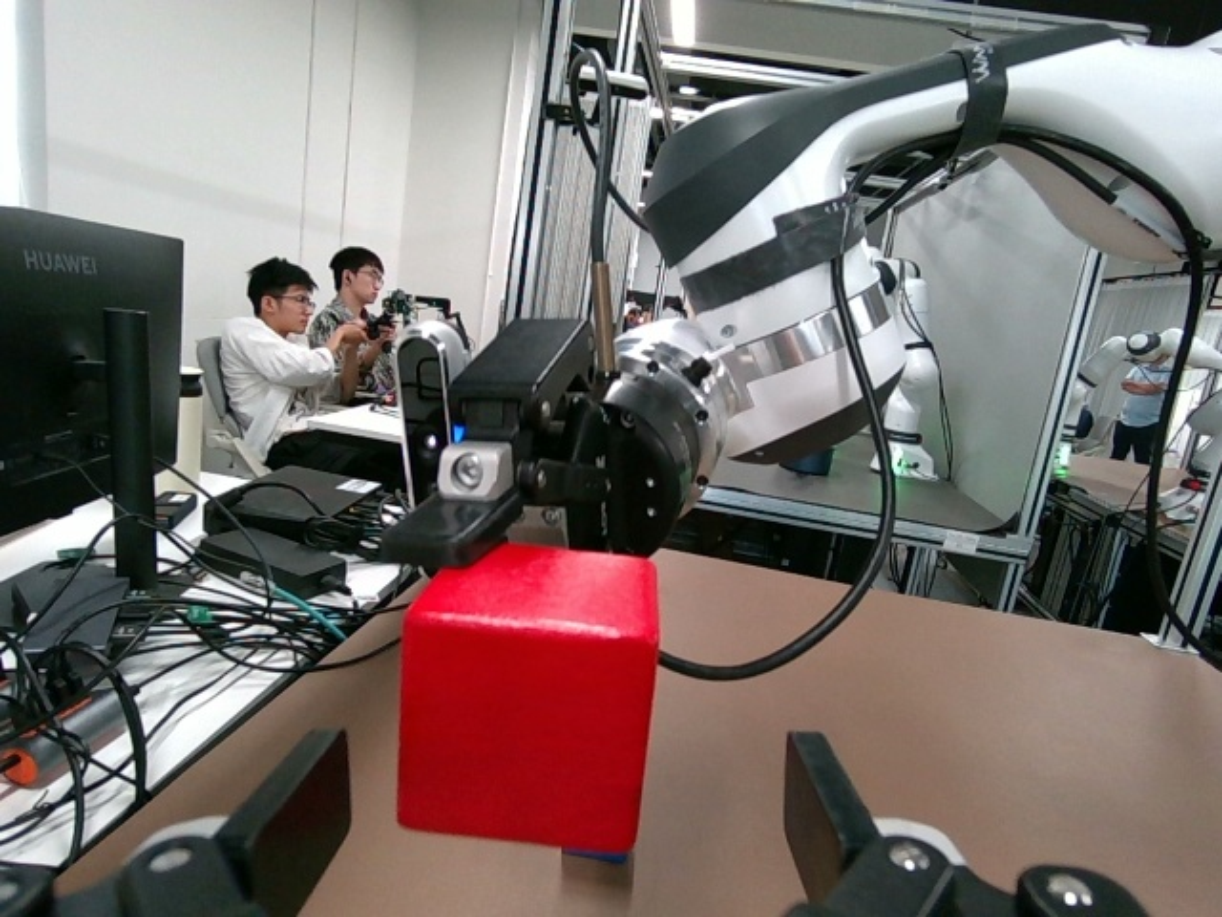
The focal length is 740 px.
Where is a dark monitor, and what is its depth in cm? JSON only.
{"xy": [65, 268], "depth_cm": 77.7}
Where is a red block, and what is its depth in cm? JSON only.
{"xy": [527, 644], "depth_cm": 20.4}
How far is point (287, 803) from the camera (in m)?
0.12
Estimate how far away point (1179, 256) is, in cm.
38.1
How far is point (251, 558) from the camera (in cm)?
94.2
